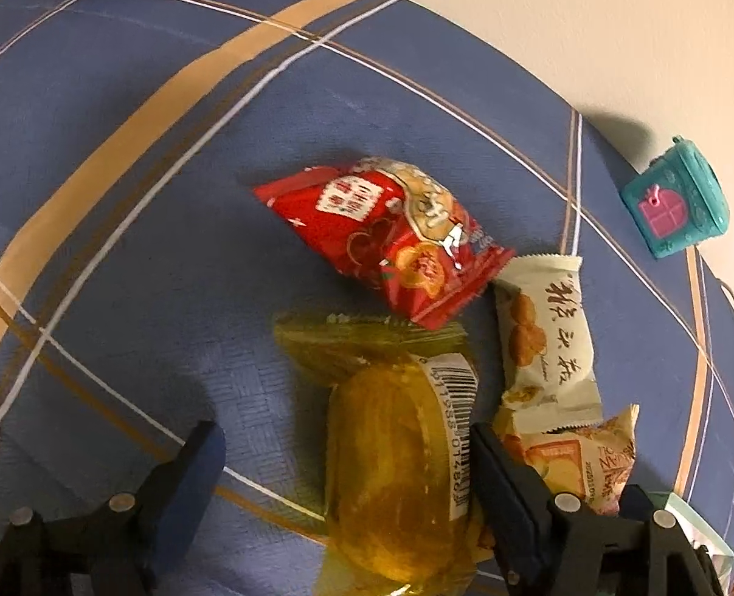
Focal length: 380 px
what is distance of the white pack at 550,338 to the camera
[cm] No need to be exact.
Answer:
15 centimetres
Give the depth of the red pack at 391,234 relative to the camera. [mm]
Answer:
123 millimetres
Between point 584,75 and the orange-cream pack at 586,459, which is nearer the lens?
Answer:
the orange-cream pack at 586,459
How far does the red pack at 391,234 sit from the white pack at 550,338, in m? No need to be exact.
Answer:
0.09 metres
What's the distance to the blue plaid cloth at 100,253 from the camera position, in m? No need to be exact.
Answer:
0.12 metres
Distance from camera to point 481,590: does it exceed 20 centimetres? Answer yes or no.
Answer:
no
